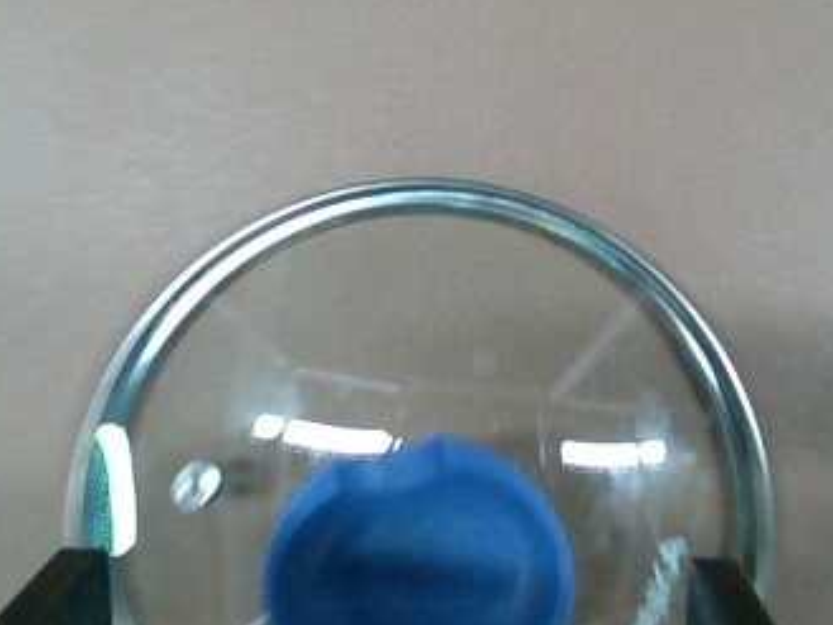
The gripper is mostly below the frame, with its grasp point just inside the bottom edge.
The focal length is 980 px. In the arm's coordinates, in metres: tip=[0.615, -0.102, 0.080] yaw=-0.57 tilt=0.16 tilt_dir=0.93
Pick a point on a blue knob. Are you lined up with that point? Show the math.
Blue knob: pixel (421, 580)
Going straight down, the gripper lands at: (407, 569)
Error right in the image ~ 0.002 m
Error up in the image ~ -0.002 m
Image right, in the arm's axes = (cos(yaw), sin(yaw)) = (cos(-0.57), sin(-0.57)) = (0.842, -0.540)
Image up, in the arm's axes = (-sin(yaw), cos(yaw)) = (0.540, 0.842)
Move = error right * image right + error up * image up = 0.002 * (0.842, -0.540) + (-0.002) * (0.540, 0.842) = (0.001, -0.003) m
New position = tip + move = (0.615, -0.102) + (0.001, -0.003) = (0.616, -0.105) m
Distance to move = sqrt(0.001**2 + (-0.003)**2) = 0.003 m
Lined up (within 0.02 m)? 0.003 < 0.02, so yes
